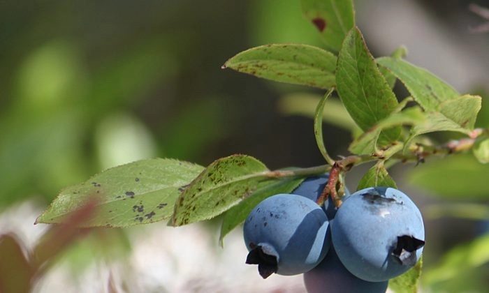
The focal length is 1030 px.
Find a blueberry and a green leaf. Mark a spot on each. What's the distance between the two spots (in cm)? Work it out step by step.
Blueberry: at (378, 234), depth ≈ 10.2 cm
Green leaf: at (126, 193), depth ≈ 11.0 cm
Offset in the image plane ≈ 2.6 cm
Depth offset = 11.0 - 10.2 = 0.8 cm
Distance = √(offset in the image plane² + depth offset²) = √(2.6² + 0.8²) = 2.7 cm
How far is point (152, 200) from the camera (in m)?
0.111
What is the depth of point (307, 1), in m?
0.131
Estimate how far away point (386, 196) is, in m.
0.105
